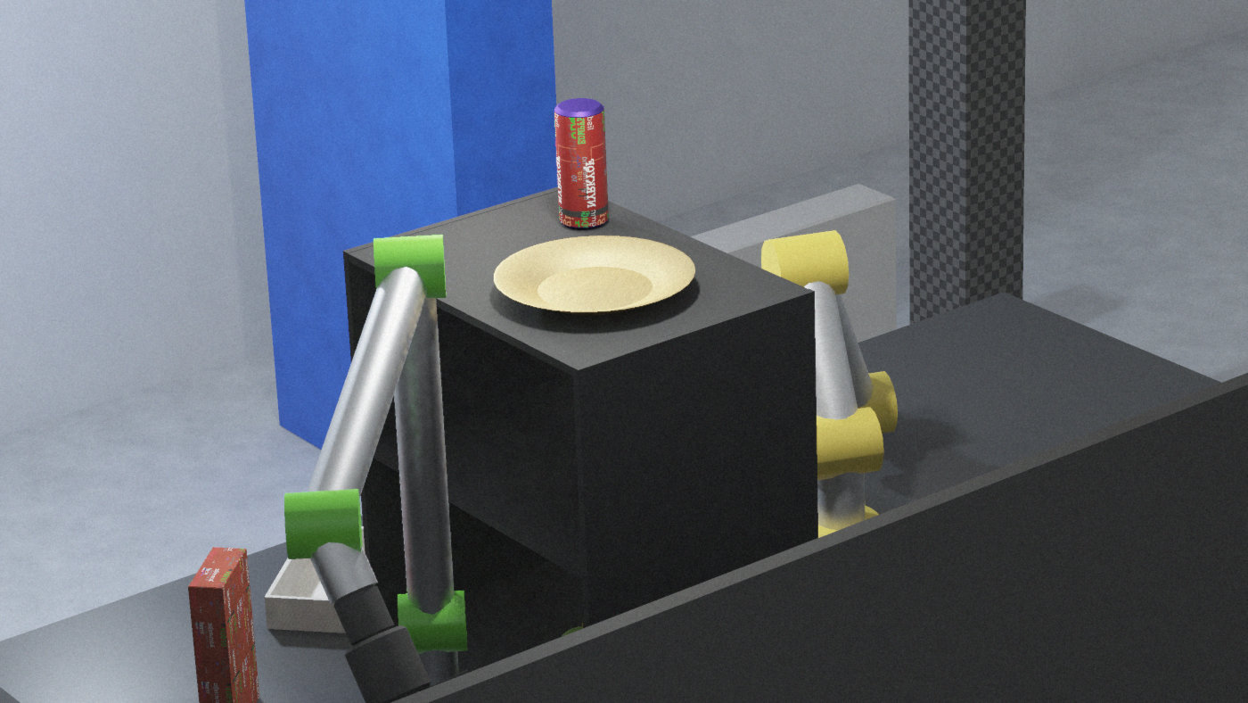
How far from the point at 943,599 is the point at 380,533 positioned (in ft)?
2.834

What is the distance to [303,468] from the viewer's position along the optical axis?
19.235ft

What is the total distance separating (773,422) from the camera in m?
3.560

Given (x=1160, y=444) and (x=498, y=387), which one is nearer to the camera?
(x=1160, y=444)

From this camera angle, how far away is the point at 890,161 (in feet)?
23.389

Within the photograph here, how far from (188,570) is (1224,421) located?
254.7cm

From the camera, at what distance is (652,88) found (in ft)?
22.156

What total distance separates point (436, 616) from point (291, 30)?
2.274m

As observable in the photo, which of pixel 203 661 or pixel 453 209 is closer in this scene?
pixel 203 661

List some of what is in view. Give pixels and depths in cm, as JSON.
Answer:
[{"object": "box", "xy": [224, 629], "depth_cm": 360.4}]

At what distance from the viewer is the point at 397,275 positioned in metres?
3.384

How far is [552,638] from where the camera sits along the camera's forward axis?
3.818 meters

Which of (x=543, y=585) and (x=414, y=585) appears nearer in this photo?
(x=414, y=585)

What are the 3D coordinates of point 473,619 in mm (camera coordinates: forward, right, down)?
(3865, -168, 299)

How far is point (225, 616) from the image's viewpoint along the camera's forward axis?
3.601 metres

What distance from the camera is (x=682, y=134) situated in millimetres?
6838

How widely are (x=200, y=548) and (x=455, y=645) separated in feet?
7.018

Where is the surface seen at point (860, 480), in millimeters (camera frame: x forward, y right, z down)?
(3969, 271, 148)
